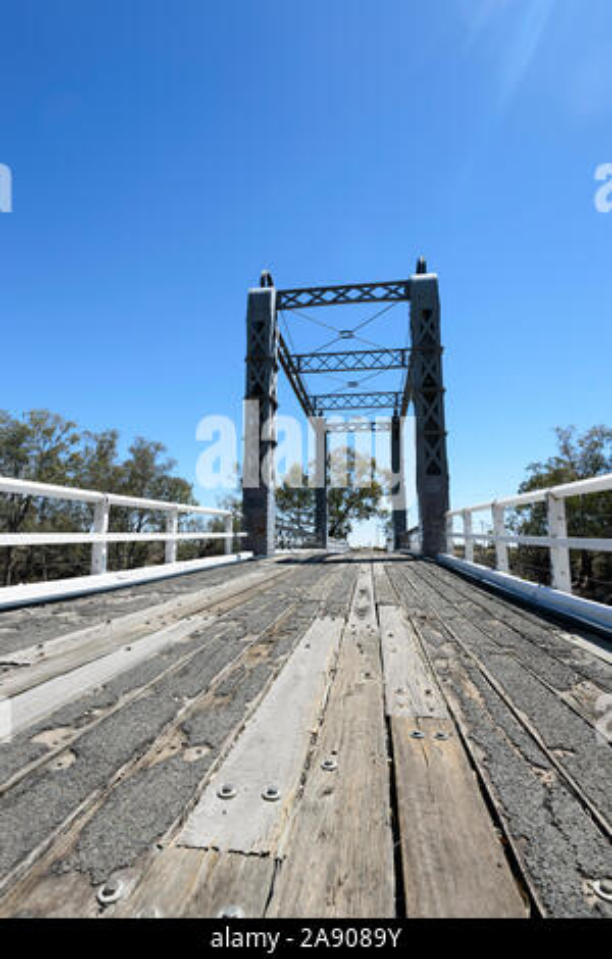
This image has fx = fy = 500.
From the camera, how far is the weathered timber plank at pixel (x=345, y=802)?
Roughly 5.8 ft.

